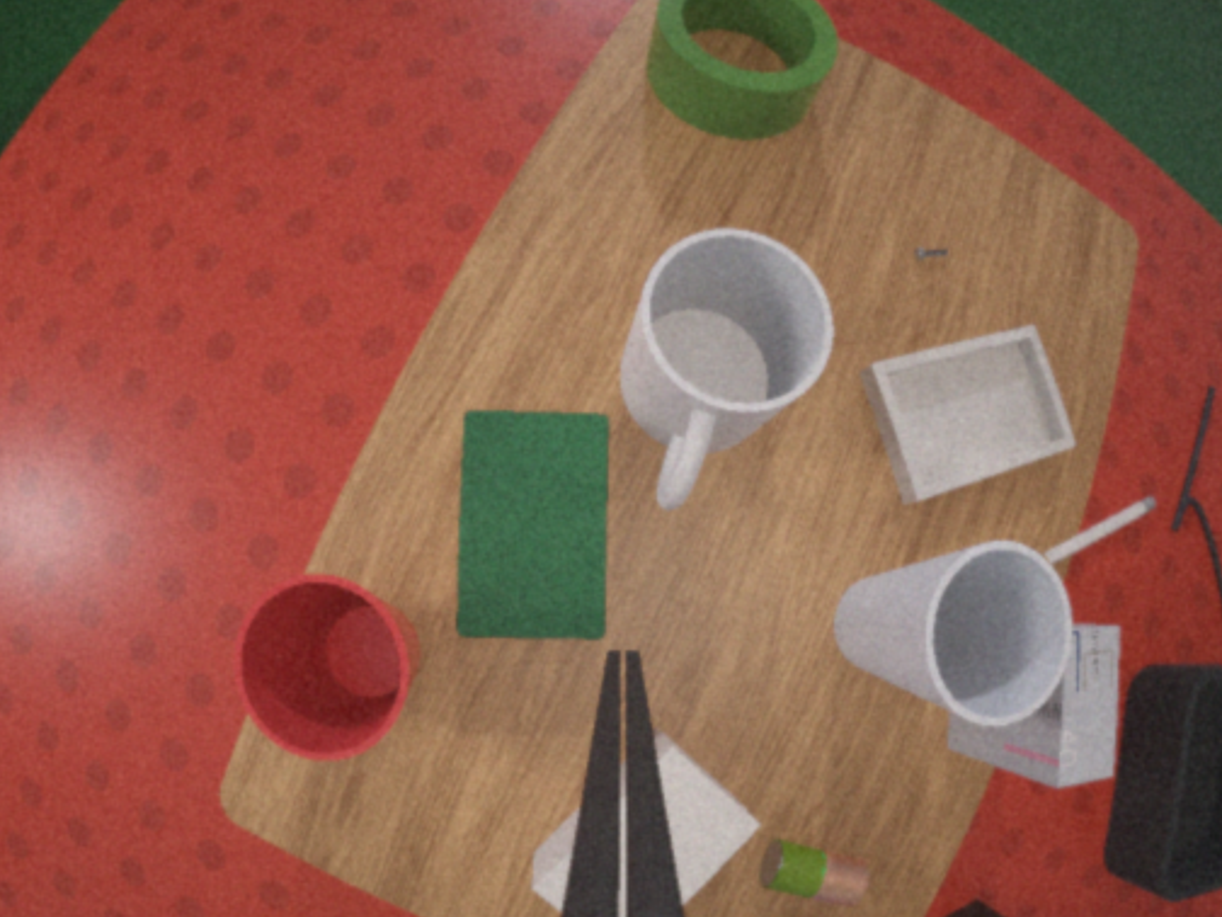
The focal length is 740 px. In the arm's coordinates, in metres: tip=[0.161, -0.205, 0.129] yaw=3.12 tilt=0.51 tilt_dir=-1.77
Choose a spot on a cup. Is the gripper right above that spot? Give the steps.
Cup: pixel (323, 665)
Going straight down, the gripper lands at: (590, 634)
Gap right in the picture ≈ -0.126 m
Gap up in the picture ≈ -0.017 m
Picture right, in the arm's axes = (cos(yaw), sin(yaw)) = (cos(3.12), sin(3.12)) = (-1.000, 0.022)
Picture up, in the arm's axes = (-sin(yaw), cos(yaw)) = (-0.022, -1.000)
Move = gap right × picture right + gap up × picture up = -0.126 × (-1.000, 0.022) + (-0.017) × (-0.022, -1.000) = (0.126, 0.014) m
Goal = tip + move = (0.161, -0.205) + (0.126, 0.014) = (0.287, -0.191) m
Length of the move = √(0.126² + 0.014²) = 0.127 m
Lined up (within 0.02 m)? 0.127 ≥ 0.02, so no
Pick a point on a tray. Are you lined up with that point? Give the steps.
Tray: pixel (966, 411)
Going straight down, the gripper lands at: (590, 634)
Gap right in the picture ≈ 0.206 m
Gap up in the picture ≈ 0.116 m
Picture right, in the arm's axes = (cos(yaw), sin(yaw)) = (cos(3.12), sin(3.12)) = (-1.000, 0.022)
Picture up, in the arm's axes = (-sin(yaw), cos(yaw)) = (-0.022, -1.000)
Move = gap right × picture right + gap up × picture up = 0.206 × (-1.000, 0.022) + 0.116 × (-0.022, -1.000) = (-0.209, -0.111) m
Goal = tip + move = (0.161, -0.205) + (-0.209, -0.111) = (-0.048, -0.316) m
Length of the move = √((-0.209)² + (-0.111)²) = 0.237 m
Lined up (within 0.02 m)? 0.237 ≥ 0.02, so no
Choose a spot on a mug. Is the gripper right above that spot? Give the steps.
Mug: pixel (723, 345)
Going straight down, the gripper lands at: (590, 634)
Gap right in the picture ≈ 0.067 m
Gap up in the picture ≈ 0.142 m
Picture right, in the arm's axes = (cos(yaw), sin(yaw)) = (cos(3.12), sin(3.12)) = (-1.000, 0.022)
Picture up, in the arm's axes = (-sin(yaw), cos(yaw)) = (-0.022, -1.000)
Move = gap right × picture right + gap up × picture up = 0.067 × (-1.000, 0.022) + 0.142 × (-0.022, -1.000) = (-0.070, -0.141) m
Goal = tip + move = (0.161, -0.205) + (-0.070, -0.141) = (0.091, -0.346) m
Length of the move = √((-0.070)² + (-0.141)²) = 0.157 m
Lined up (within 0.02 m)? 0.157 ≥ 0.02, so no
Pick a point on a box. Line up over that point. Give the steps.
Box: pixel (1063, 724)
Going straight down, the gripper lands at: (590, 634)
Gap right in the picture ≈ 0.192 m
Gap up in the picture ≈ -0.039 m
Picture right, in the arm's axes = (cos(yaw), sin(yaw)) = (cos(3.12), sin(3.12)) = (-1.000, 0.022)
Picture up, in the arm's axes = (-sin(yaw), cos(yaw)) = (-0.022, -1.000)
Move = gap right × picture right + gap up × picture up = 0.192 × (-1.000, 0.022) + (-0.039) × (-0.022, -1.000) = (-0.191, 0.043) m
Goal = tip + move = (0.161, -0.205) + (-0.191, 0.043) = (-0.030, -0.162) m
Length of the move = √((-0.191)² + 0.043²) = 0.196 m
Lined up before the move (within 0.02 m)? 0.196 ≥ 0.02, so no
